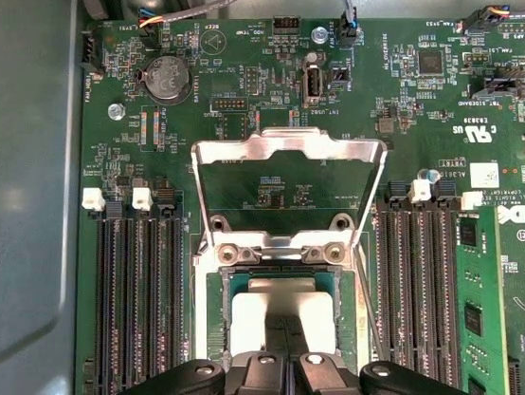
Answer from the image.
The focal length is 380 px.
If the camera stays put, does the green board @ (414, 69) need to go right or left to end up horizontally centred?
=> Left.
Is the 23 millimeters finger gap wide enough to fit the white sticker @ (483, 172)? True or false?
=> True.
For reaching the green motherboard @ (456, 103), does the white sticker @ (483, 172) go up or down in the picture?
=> Up.
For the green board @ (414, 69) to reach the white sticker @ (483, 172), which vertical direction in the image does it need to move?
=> Down.
